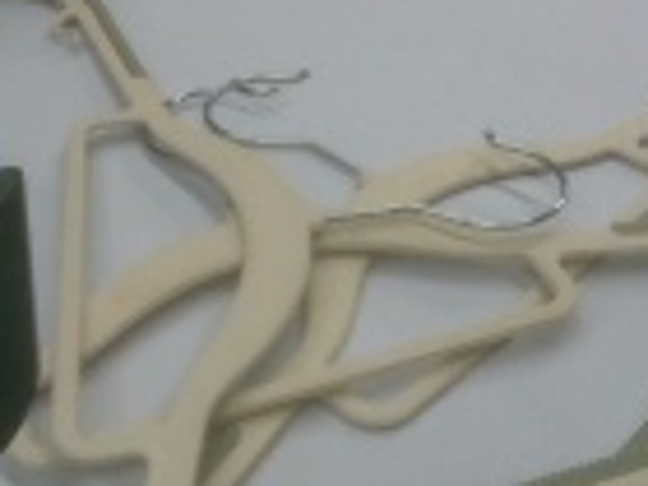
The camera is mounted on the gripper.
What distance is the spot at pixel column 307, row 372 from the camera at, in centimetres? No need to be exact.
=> 26 centimetres.
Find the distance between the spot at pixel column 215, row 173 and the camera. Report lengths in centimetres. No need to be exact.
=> 33 centimetres.
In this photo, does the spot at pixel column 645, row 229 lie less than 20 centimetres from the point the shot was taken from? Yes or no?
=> No.
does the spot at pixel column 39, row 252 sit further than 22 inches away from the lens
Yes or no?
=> No.
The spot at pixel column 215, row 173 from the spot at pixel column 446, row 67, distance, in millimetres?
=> 115 millimetres.
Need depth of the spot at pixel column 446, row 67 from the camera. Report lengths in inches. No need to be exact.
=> 15 inches.
